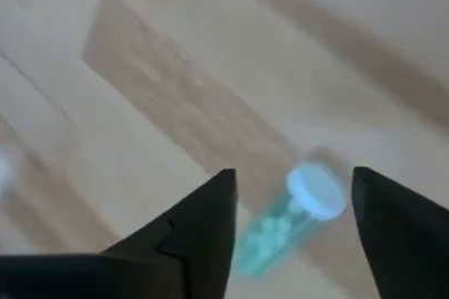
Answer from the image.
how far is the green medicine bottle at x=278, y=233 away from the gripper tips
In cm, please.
7.8
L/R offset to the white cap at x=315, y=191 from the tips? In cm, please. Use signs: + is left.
-1.3
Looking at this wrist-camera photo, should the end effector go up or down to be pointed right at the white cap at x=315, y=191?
down
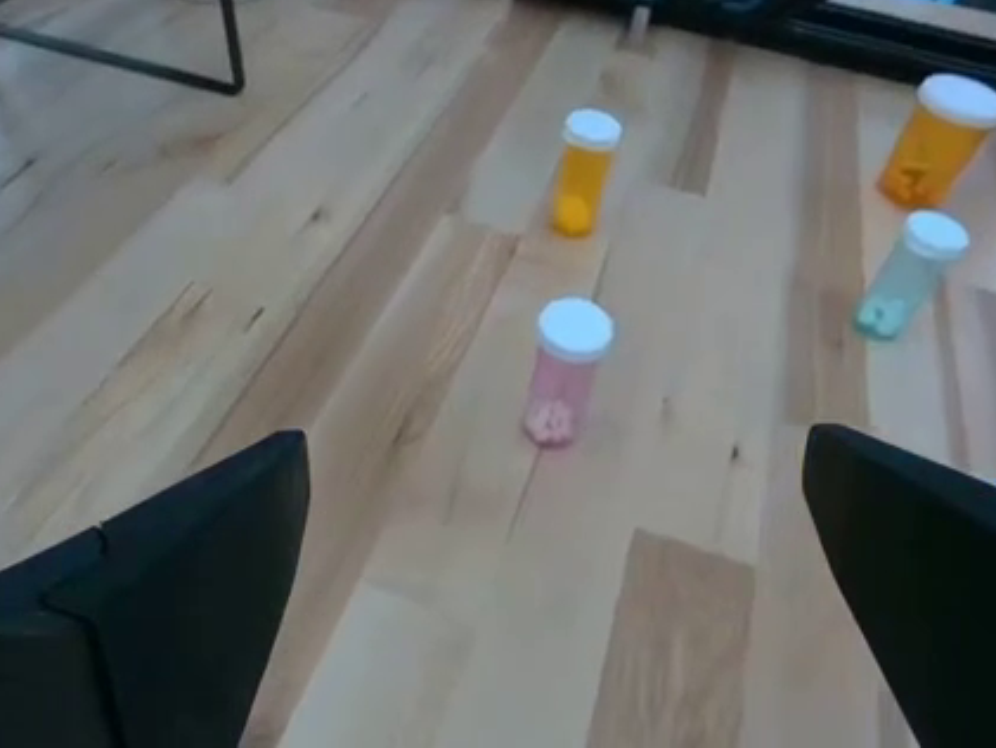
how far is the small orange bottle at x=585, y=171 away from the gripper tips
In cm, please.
28.8
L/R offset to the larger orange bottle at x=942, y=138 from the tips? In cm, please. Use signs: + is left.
-24.4
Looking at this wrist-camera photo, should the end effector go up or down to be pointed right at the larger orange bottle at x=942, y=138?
up
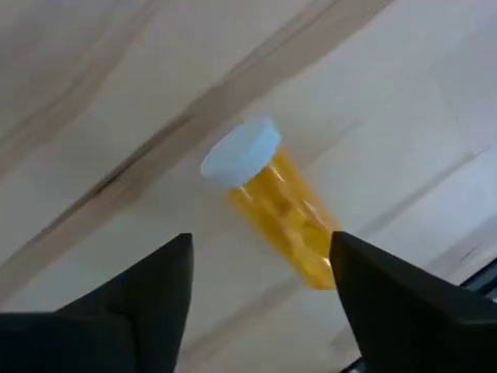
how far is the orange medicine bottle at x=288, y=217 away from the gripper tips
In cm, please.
1.5
